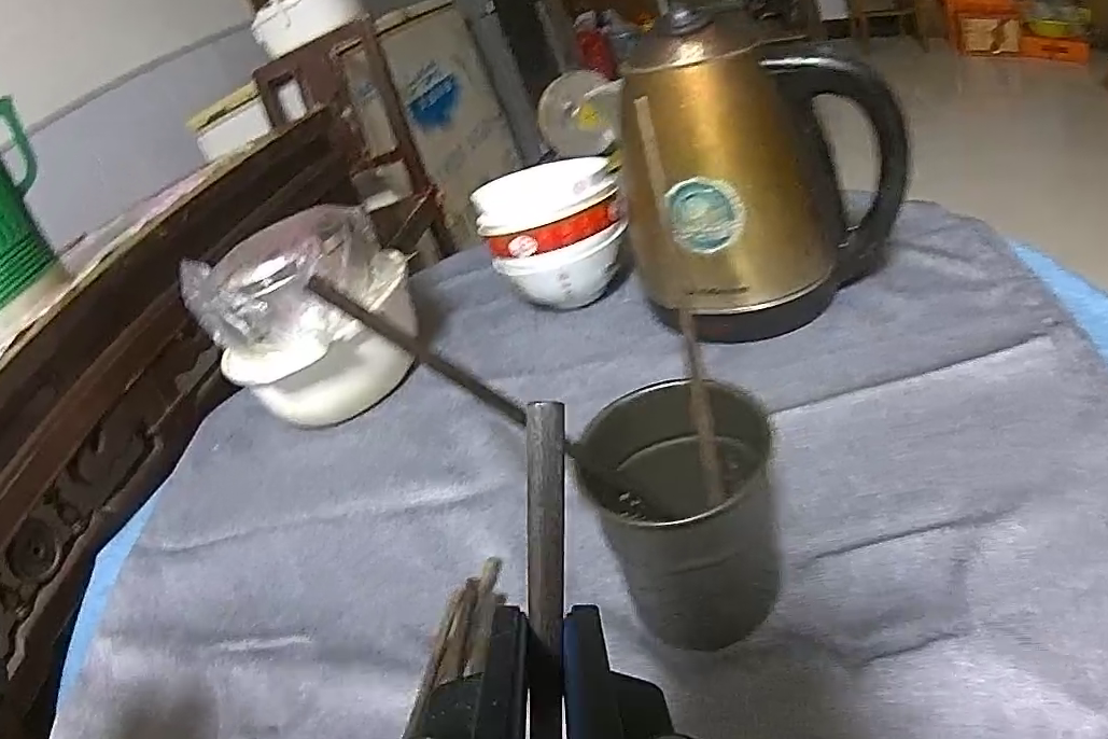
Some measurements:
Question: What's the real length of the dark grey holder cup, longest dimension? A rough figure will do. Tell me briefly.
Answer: I'd put the dark grey holder cup at 12 centimetres.

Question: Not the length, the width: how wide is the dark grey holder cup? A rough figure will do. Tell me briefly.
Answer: It measures about 7 centimetres.

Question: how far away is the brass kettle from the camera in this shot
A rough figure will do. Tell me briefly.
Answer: Depth: 39 centimetres.

